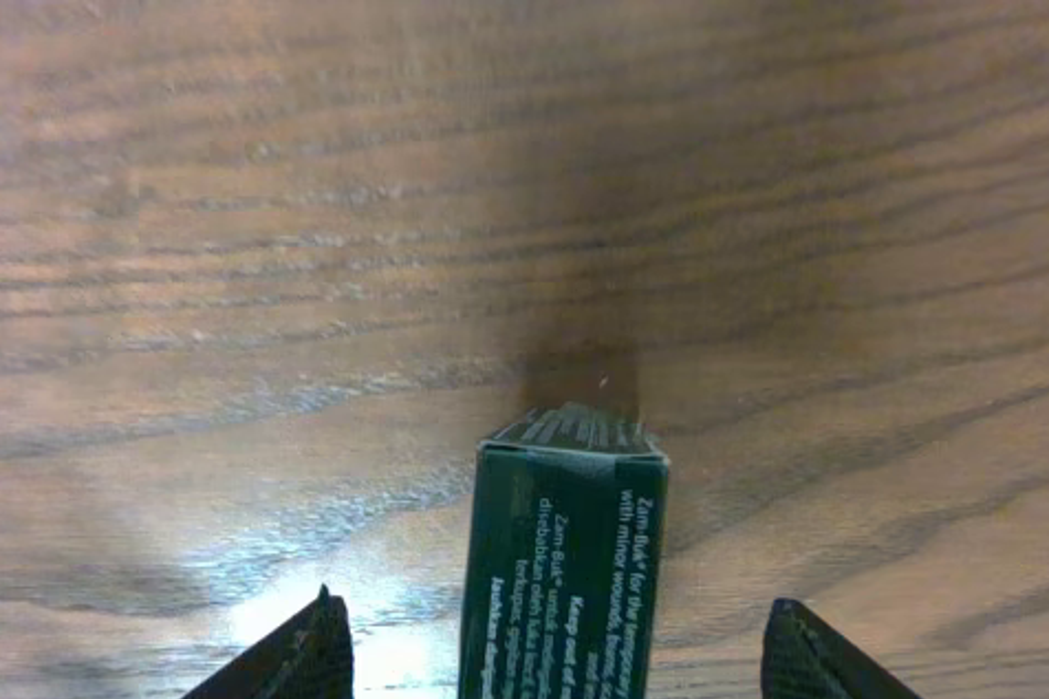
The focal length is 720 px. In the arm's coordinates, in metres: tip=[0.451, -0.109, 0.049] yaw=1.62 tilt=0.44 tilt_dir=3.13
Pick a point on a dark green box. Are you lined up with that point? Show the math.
Dark green box: at (574, 466)
Where the gripper would land: (553, 656)
Error right in the picture ≈ 0.001 m
Error up in the picture ≈ 0.027 m
Picture right, in the arm's axes = (cos(yaw), sin(yaw)) = (cos(1.62), sin(1.62)) = (-0.049, 0.999)
Picture up, in the arm's axes = (-sin(yaw), cos(yaw)) = (-0.999, -0.049)
Move = error right × picture right + error up × picture up = 0.001 × (-0.049, 0.999) + 0.027 × (-0.999, -0.049) = (-0.027, 0.000) m
New position = tip + move = (0.451, -0.109) + (-0.027, 0.000) = (0.424, -0.109) m
Length of the move = √((-0.027)² + 0.000²) = 0.027 m
Lined up (within 0.02 m)? 0.027 ≥ 0.02, so no
